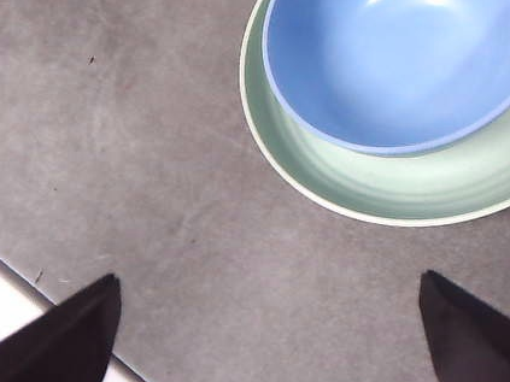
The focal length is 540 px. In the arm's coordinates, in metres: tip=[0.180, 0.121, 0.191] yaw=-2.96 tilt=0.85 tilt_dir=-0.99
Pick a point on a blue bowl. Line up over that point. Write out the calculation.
Blue bowl: pixel (409, 28)
Going straight down, the gripper lands at: (409, 342)
Offset right in the image ~ 0.017 m
Offset up in the image ~ 0.176 m
Image right, in the arm's axes = (cos(yaw), sin(yaw)) = (cos(-2.96), sin(-2.96)) = (-0.984, -0.181)
Image up, in the arm's axes = (-sin(yaw), cos(yaw)) = (0.181, -0.984)
Move = offset right * image right + offset up * image up = 0.017 * (-0.984, -0.181) + 0.176 * (0.181, -0.984) = (0.015, -0.176) m
New position = tip + move = (0.180, 0.121) + (0.015, -0.176) = (0.195, -0.055) m
Length of the move = sqrt(0.015**2 + (-0.176)**2) = 0.177 m
Already lined up (within 0.02 m)? 0.177 >= 0.02, so no
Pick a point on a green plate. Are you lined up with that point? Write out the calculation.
Green plate: pixel (468, 180)
Going straight down, the gripper lands at: (409, 342)
Offset right in the image ~ 0.038 m
Offset up in the image ~ 0.077 m
Image right, in the arm's axes = (cos(yaw), sin(yaw)) = (cos(-2.96), sin(-2.96)) = (-0.984, -0.181)
Image up, in the arm's axes = (-sin(yaw), cos(yaw)) = (0.181, -0.984)
Move = offset right * image right + offset up * image up = 0.038 * (-0.984, -0.181) + 0.077 * (0.181, -0.984) = (-0.023, -0.083) m
New position = tip + move = (0.180, 0.121) + (-0.023, -0.083) = (0.157, 0.038) m
Length of the move = sqrt((-0.023)**2 + (-0.083)**2) = 0.086 m
Lined up (within 0.02 m)? 0.086 >= 0.02, so no
